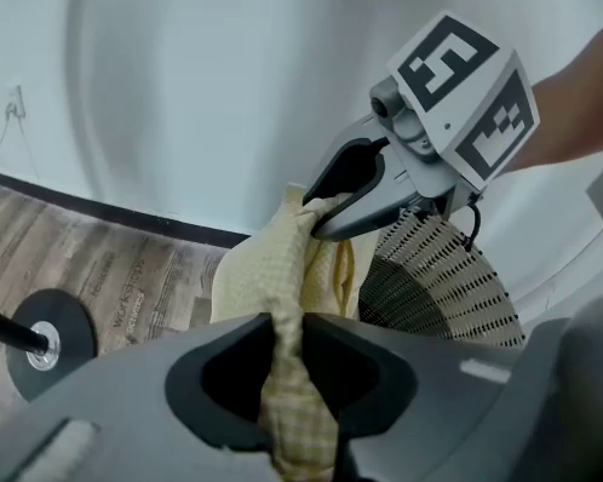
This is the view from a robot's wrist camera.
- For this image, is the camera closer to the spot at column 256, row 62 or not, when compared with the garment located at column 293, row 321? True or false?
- false
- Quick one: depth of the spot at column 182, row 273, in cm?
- about 44 cm
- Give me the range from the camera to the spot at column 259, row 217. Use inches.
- about 18 in
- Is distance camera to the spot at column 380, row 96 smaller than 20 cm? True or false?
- true
